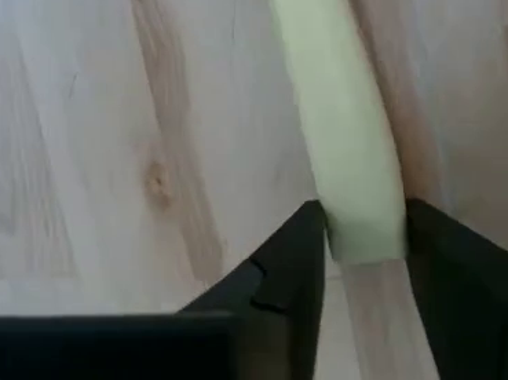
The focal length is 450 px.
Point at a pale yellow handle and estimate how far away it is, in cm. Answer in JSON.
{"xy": [347, 132], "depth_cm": 9.4}
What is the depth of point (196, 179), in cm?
12.4
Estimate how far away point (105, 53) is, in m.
0.124
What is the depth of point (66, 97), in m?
0.134
